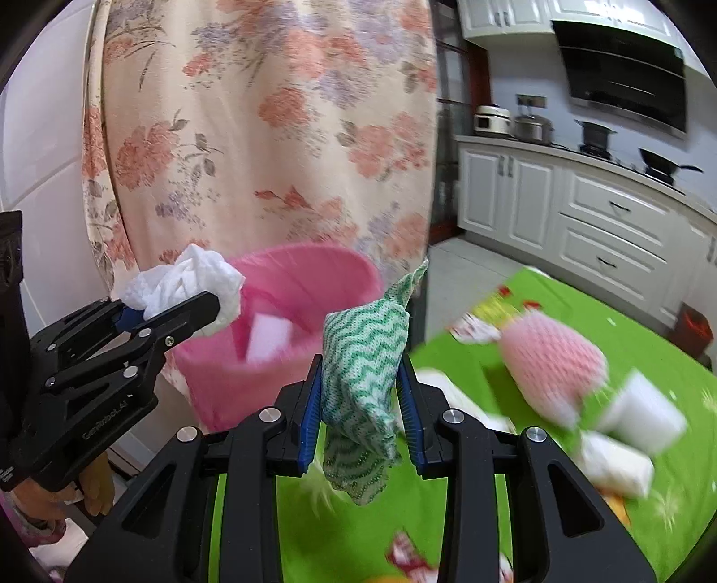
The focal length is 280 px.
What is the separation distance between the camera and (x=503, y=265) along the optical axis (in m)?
1.64

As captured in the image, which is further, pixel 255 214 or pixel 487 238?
pixel 487 238

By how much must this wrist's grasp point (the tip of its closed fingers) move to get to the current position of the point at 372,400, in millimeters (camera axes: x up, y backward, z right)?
(3, 43, 3)

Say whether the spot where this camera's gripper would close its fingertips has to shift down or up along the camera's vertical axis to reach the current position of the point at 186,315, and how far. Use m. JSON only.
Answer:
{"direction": "up", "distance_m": 0.026}

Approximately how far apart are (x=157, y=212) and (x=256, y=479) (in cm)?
39.9

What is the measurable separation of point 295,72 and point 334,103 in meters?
0.10

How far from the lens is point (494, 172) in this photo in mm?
1488

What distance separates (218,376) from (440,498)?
0.622 feet

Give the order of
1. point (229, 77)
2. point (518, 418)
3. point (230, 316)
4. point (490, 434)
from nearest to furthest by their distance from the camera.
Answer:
1. point (490, 434)
2. point (230, 316)
3. point (518, 418)
4. point (229, 77)

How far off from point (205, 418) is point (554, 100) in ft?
7.84

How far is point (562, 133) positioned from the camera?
1.29m

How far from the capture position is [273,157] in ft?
1.27

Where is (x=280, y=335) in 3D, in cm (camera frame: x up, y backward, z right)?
(-5.2, -36.1, -10.7)

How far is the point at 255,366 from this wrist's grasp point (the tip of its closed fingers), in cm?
9.4

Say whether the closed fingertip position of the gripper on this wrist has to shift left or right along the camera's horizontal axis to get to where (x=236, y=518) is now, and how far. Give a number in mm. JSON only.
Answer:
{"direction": "left", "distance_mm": 26}

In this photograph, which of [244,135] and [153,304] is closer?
[153,304]

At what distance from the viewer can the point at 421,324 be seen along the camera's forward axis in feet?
2.76

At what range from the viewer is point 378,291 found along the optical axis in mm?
256

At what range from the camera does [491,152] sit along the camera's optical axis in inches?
56.54

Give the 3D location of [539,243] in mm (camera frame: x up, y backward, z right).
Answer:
(329, -1431, 1107)

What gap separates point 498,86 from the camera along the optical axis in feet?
5.06

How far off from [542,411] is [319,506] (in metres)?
0.20

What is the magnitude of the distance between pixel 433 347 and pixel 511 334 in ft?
0.30

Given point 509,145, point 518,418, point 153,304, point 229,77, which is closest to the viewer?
point 153,304

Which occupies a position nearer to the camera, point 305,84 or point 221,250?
point 305,84

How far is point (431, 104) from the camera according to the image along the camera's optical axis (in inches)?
19.61

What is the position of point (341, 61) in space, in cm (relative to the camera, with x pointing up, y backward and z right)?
(42.2, -36.4, -3.4)
